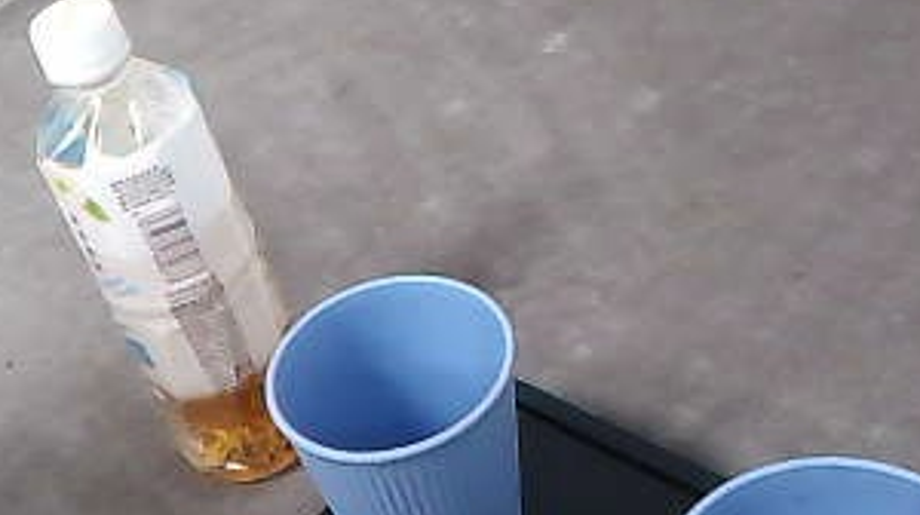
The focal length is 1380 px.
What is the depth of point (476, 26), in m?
0.769
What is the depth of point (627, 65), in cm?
70.4
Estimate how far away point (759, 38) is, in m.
0.689
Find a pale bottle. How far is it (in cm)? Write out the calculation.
Pixel: (157, 252)
Edge pixels: (89, 272), (244, 204)
Size in the image = √((244 − 89)² + (272 − 204)²) = 169 px
Actual size ≈ 6.1 cm
Distance = focal length × actual size ÷ size in the image = 1380 × 6.1 ÷ 169 = 49.8 cm
